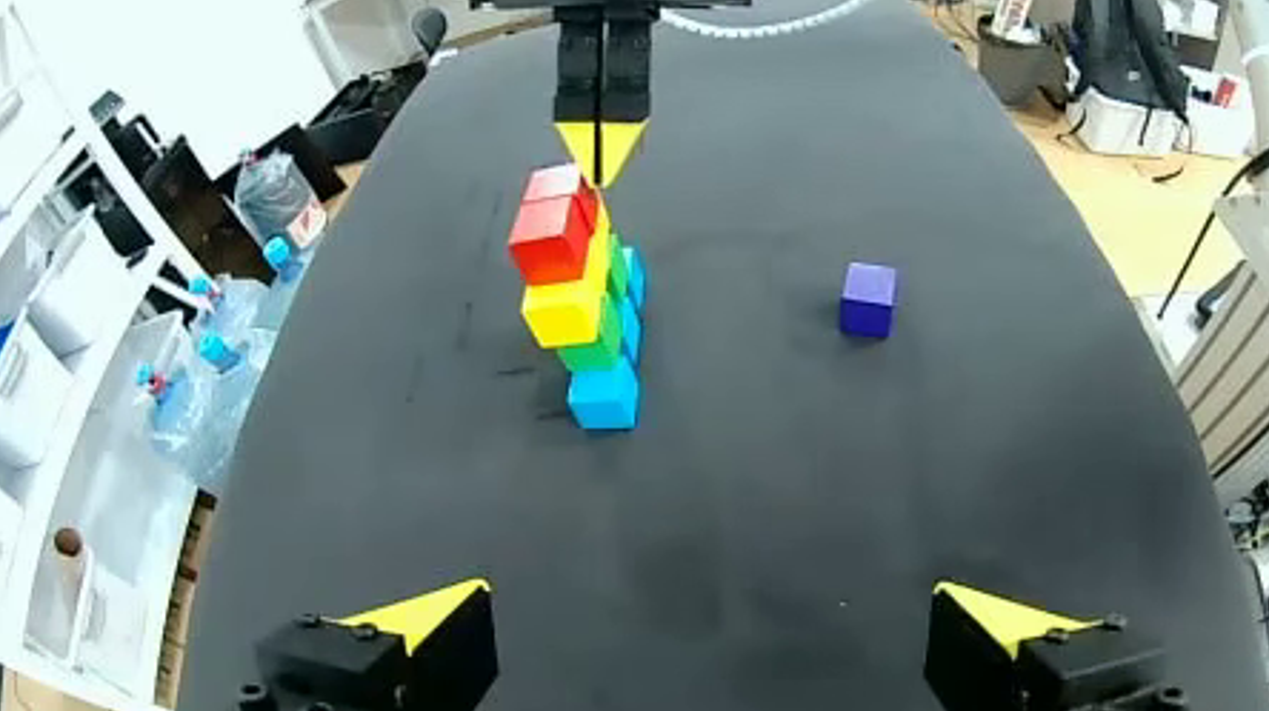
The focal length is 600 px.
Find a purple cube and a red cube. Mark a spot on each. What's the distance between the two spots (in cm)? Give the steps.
Purple cube: at (867, 304), depth ≈ 33.1 cm
Red cube: at (550, 238), depth ≈ 26.5 cm
Difference across the image ≈ 16.4 cm
Depth difference = 33.1 − 26.5 = 6.6 cm
Total distance = √(difference across the image² + depth difference²) = √(16.4² + 6.6²) = 17.7 cm
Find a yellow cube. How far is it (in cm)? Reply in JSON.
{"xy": [561, 315], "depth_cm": 28.5}
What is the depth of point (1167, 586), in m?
0.232
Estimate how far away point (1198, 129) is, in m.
1.412
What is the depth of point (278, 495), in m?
0.345
